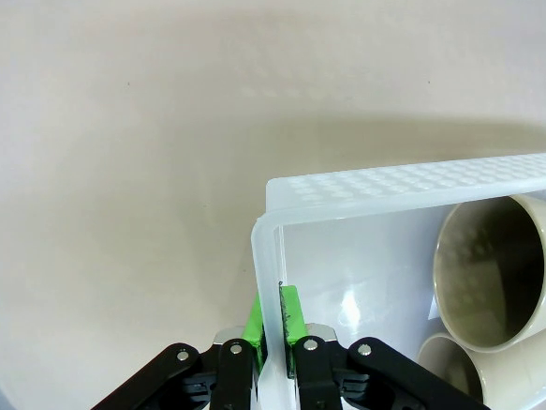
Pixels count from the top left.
Question: between the spot at x=66, y=168 and the spot at x=225, y=3 which is further from camera
A: the spot at x=225, y=3 B: the spot at x=66, y=168
Answer: B: the spot at x=66, y=168

Question: between the spot at x=256, y=339 and the spot at x=302, y=253 which is further from camera
A: the spot at x=302, y=253 B: the spot at x=256, y=339
Answer: A: the spot at x=302, y=253

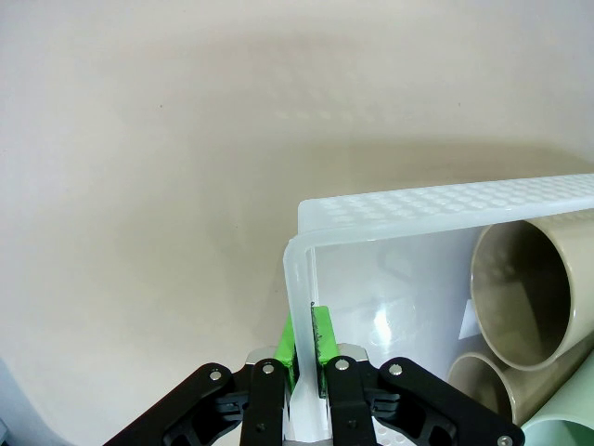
Question: between the spot at x=262, y=44 and the spot at x=52, y=356 which is further from camera
A: the spot at x=262, y=44 B: the spot at x=52, y=356
Answer: B: the spot at x=52, y=356

Question: between the spot at x=179, y=427 and the spot at x=219, y=317 which is further from camera
A: the spot at x=219, y=317 B: the spot at x=179, y=427
Answer: A: the spot at x=219, y=317

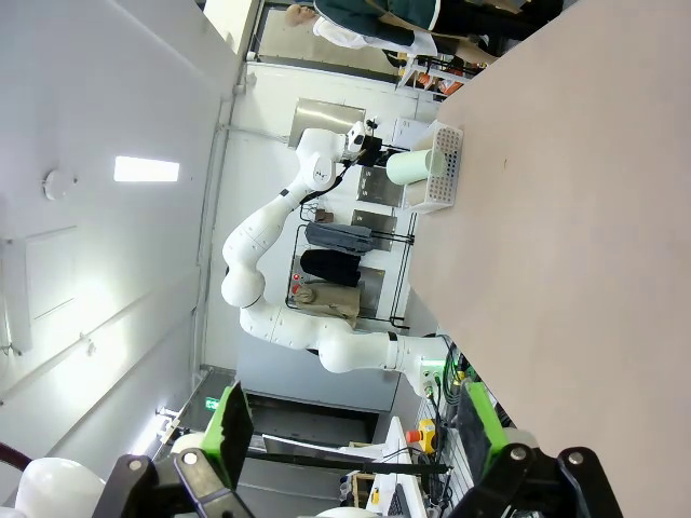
Question: between the spot at x=168, y=169 and the spot at x=329, y=425 which is further from camera
A: the spot at x=329, y=425 B: the spot at x=168, y=169
Answer: A: the spot at x=329, y=425

Question: between the mint cup at pixel x=410, y=164 and the spot at x=49, y=272 which is further from camera
A: the spot at x=49, y=272 B: the mint cup at pixel x=410, y=164
Answer: A: the spot at x=49, y=272

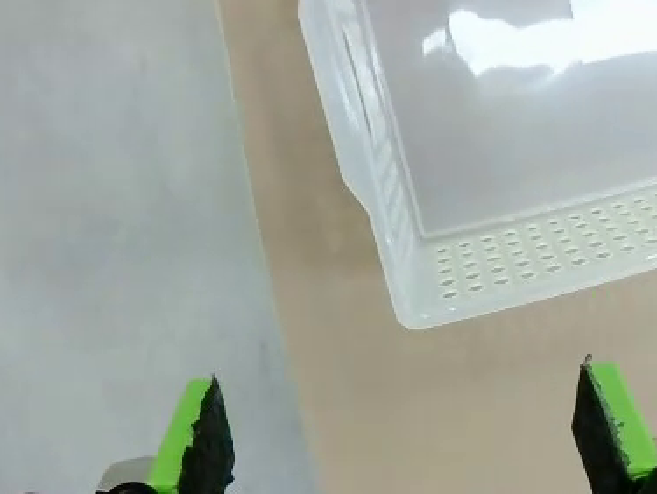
Question: between the basket at pixel x=347, y=98 and the spot at x=130, y=218 which is further from camera
A: the basket at pixel x=347, y=98 B: the spot at x=130, y=218
Answer: B: the spot at x=130, y=218

Question: between the spot at x=388, y=204 and the spot at x=437, y=421 which is further from camera
A: the spot at x=437, y=421 B: the spot at x=388, y=204
Answer: A: the spot at x=437, y=421

